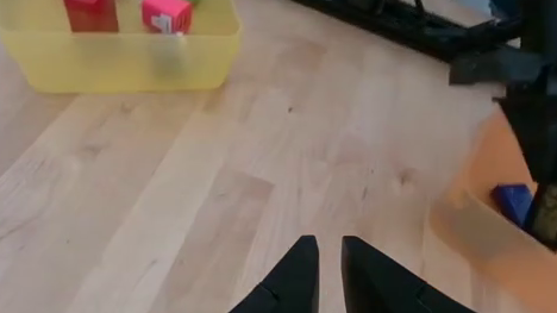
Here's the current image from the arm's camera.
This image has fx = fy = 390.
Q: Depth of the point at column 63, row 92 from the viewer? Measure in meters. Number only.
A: 0.340
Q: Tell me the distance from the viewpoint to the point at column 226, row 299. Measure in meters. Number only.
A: 0.266
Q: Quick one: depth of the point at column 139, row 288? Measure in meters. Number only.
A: 0.259
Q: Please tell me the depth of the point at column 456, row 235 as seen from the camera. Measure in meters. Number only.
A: 0.328
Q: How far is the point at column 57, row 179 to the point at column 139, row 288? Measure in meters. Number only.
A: 0.108
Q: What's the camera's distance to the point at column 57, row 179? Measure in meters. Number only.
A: 0.294
